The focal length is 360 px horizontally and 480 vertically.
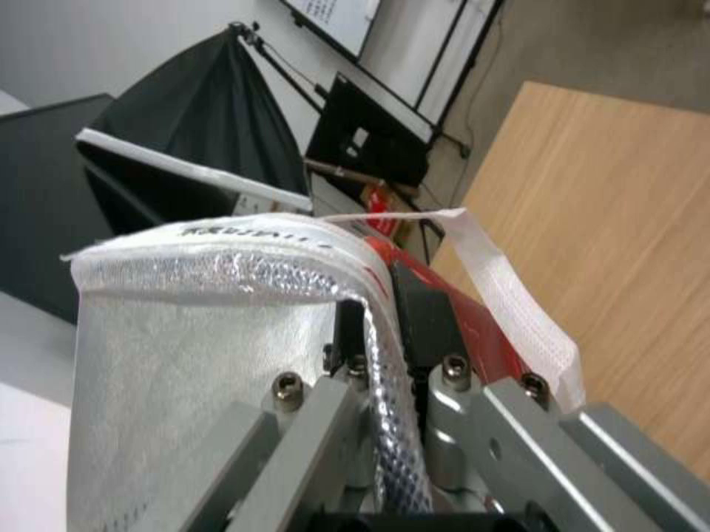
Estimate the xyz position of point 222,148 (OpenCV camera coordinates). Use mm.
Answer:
(-399, -274, 1070)

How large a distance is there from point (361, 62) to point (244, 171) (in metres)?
1.658

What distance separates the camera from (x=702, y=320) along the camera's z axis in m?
0.284

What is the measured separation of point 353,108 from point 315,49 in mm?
391

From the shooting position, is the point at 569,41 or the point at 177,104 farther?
the point at 569,41

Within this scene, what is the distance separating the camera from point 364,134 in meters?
2.557

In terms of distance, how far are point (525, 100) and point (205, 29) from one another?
2.316m

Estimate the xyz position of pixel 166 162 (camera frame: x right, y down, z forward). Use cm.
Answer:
(-52.2, -22.6, 98.5)

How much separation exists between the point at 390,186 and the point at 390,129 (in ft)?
1.033

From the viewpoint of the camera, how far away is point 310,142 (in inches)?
98.98

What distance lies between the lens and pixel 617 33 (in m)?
1.436

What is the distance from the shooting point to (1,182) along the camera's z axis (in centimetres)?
73.2

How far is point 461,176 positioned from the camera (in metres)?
2.217

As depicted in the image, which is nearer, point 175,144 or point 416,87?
point 175,144

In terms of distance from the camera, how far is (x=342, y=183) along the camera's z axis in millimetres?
2674

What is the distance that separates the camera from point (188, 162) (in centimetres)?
101.8

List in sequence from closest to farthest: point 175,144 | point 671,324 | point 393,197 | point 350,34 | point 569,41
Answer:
point 671,324, point 175,144, point 569,41, point 350,34, point 393,197

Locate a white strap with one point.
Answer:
[511,297]
